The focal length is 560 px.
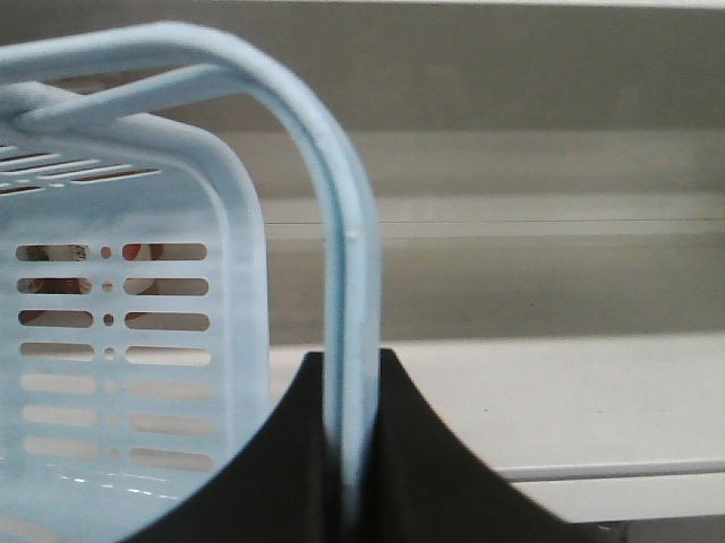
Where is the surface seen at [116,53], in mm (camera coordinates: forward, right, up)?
(114, -48, 40)

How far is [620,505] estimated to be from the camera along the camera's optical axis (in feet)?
1.190

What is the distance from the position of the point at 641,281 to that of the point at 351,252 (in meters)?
0.558

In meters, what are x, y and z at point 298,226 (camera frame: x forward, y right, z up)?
(0.669, -0.063, 0.027)

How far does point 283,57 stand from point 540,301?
35.5cm

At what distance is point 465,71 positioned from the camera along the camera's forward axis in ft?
1.944

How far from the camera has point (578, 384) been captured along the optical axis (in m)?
0.430

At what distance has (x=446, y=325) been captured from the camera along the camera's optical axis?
497 millimetres

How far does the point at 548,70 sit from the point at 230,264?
1.607 feet

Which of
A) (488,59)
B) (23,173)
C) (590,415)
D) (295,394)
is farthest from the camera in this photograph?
(488,59)

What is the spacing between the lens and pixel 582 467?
1.205ft

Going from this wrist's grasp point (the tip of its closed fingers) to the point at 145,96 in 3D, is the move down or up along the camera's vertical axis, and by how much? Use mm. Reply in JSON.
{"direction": "up", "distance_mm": 66}

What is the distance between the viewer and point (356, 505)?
9.0 cm

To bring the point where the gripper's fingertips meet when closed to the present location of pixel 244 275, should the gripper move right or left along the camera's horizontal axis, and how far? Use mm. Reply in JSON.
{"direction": "left", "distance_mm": 44}

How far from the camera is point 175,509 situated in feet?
0.205

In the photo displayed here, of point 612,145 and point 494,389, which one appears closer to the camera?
point 494,389

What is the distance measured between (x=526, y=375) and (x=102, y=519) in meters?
0.306

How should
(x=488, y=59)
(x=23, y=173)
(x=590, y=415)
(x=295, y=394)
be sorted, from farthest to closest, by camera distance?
(x=488, y=59) → (x=590, y=415) → (x=23, y=173) → (x=295, y=394)

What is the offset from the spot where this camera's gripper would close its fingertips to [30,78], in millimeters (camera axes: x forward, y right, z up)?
(4, -71, 68)

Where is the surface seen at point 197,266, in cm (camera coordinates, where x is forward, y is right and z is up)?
(24.0, -6.6, -0.7)

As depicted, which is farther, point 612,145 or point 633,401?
point 612,145

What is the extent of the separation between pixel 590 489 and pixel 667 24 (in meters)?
0.473

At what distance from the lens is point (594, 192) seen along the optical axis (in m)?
0.664

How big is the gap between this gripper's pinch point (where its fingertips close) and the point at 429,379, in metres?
0.327

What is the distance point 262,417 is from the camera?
0.748 feet

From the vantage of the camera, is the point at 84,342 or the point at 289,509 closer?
the point at 289,509

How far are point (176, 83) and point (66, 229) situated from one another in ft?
0.594
